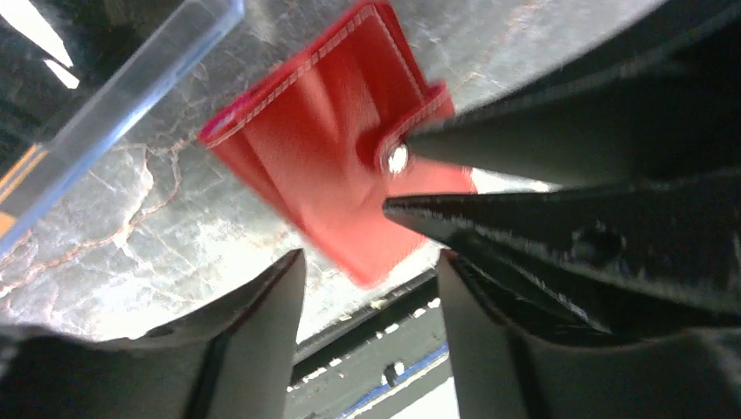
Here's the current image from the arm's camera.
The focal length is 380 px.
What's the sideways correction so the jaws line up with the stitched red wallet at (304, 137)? 0.9 inches to the left
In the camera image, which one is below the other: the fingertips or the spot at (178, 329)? the spot at (178, 329)
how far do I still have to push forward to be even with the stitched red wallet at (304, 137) 1.0 inches
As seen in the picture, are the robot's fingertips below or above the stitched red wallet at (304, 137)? below
